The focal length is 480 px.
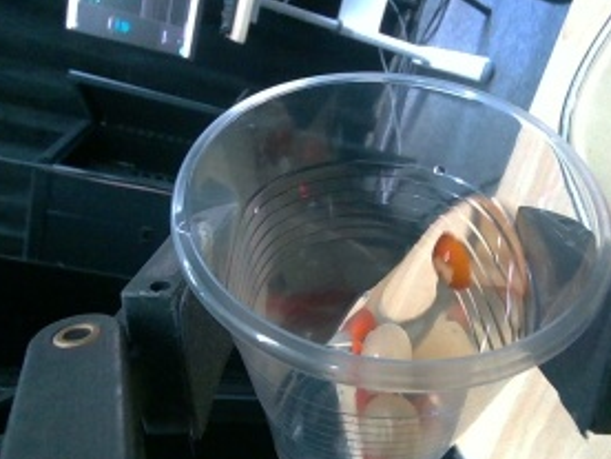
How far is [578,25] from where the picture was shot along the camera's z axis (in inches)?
12.86

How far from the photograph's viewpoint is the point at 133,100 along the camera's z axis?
1.441 metres

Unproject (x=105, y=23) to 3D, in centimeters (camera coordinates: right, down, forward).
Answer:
(-60.8, -62.7, 147.8)

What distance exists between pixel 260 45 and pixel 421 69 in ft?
2.022

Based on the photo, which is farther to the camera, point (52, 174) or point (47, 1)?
point (47, 1)

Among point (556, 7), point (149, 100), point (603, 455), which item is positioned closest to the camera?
point (603, 455)

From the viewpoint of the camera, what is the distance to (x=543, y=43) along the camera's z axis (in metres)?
1.209

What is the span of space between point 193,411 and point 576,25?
371 mm

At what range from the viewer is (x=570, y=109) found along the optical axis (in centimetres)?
15.8

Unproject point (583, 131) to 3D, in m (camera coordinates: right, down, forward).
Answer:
(0.093, -0.032, 0.154)

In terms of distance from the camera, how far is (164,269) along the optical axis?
8.1 cm

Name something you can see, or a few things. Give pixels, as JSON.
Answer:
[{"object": "clear plastic cup", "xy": [392, 282]}]

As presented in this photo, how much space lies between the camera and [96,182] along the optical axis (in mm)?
1201

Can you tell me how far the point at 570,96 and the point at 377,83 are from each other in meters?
0.095

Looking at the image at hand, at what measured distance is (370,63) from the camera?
6.215ft

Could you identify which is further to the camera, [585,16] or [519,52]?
[519,52]

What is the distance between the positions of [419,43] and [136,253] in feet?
4.347

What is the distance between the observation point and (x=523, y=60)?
1.273m
